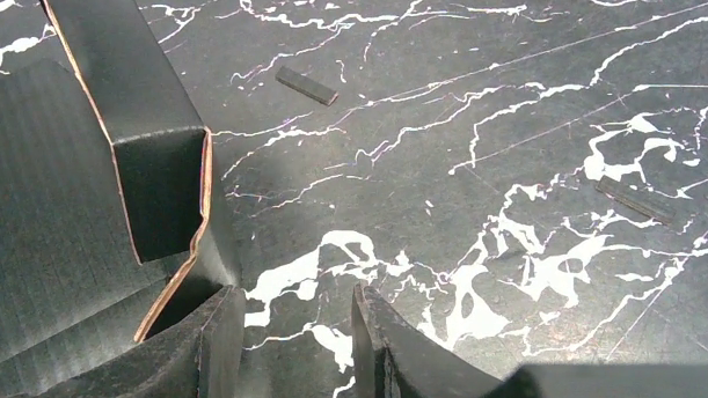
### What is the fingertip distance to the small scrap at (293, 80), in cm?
I'd put it at 11.9 cm.

